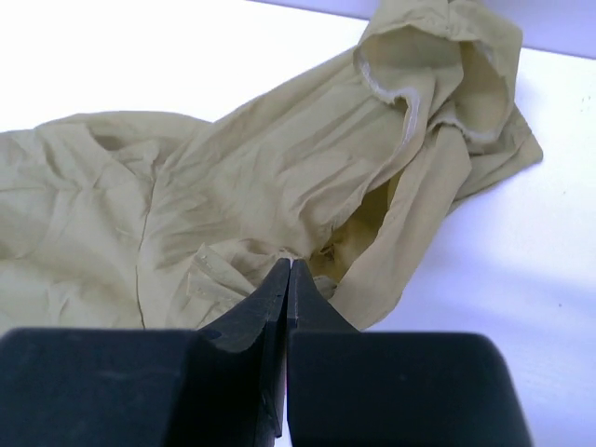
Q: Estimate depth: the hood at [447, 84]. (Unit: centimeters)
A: The hood at [447, 84] appears at a camera distance of 21.7 centimeters.
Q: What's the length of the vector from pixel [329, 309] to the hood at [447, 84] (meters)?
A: distance from pixel [329, 309] to the hood at [447, 84] is roughly 0.180 meters
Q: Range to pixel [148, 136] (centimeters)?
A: The camera sees pixel [148, 136] at a depth of 29.3 centimeters.
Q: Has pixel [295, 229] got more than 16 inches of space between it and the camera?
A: no
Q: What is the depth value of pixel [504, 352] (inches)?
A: Along the camera's viewing axis, pixel [504, 352] is 10.3 inches out.
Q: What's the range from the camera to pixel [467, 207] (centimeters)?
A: From where the picture was taken, pixel [467, 207] is about 28.3 centimeters away.
